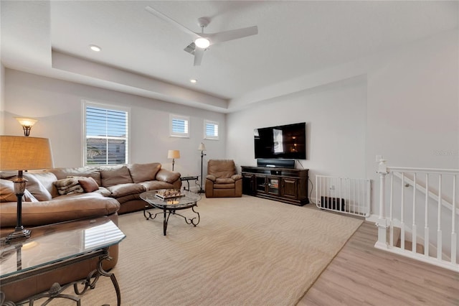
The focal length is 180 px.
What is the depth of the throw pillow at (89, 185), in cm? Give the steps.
Edges: (79, 183), (97, 183)
Physical span ~ 33.3 cm
Span in the image = 97 - 79 = 18 px
Depth = focal length * physical span / span in the image = 180 * 33.3 / 18 = 333.0 cm
